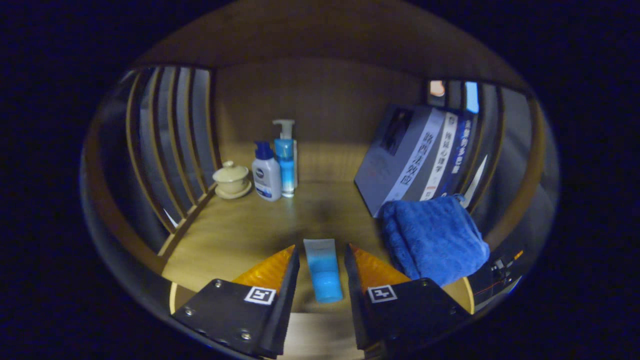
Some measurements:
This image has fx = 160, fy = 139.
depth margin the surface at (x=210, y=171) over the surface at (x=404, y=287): 26.5cm.
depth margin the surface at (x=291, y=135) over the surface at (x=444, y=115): 16.7cm.
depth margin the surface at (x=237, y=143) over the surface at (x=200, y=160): 7.0cm.
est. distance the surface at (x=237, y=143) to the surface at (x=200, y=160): 10.8cm.
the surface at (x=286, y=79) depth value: 27.7cm.
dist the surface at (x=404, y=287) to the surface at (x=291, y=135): 37.0cm.
